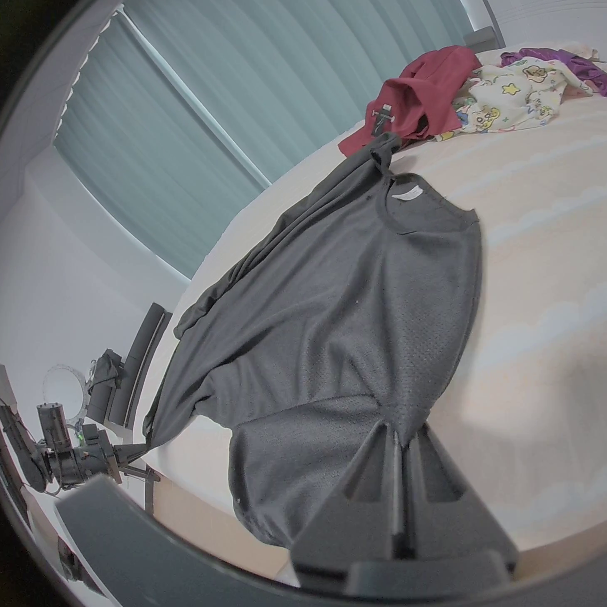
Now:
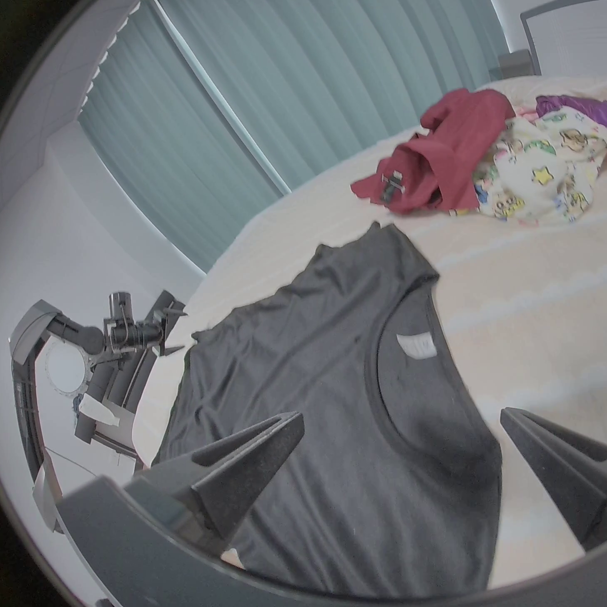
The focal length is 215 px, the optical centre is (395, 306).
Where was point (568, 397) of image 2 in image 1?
[579, 208]
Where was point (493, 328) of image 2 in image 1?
[494, 184]
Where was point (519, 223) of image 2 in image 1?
[499, 130]
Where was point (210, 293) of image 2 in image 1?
[202, 281]
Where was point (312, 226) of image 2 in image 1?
[303, 190]
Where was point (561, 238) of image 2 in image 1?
[537, 132]
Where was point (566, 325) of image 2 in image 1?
[557, 171]
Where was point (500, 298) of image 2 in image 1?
[495, 168]
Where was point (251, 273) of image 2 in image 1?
[244, 245]
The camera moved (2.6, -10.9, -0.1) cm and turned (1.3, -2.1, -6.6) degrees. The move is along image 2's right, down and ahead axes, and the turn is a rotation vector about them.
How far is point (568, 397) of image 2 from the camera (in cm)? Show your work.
Match in image 1: (579, 208)
Lens distortion: too large to triangulate
Depth by eye: about 11.0 cm
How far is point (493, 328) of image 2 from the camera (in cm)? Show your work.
Match in image 1: (494, 184)
Lens distortion: too large to triangulate
Depth by eye: about 16.3 cm
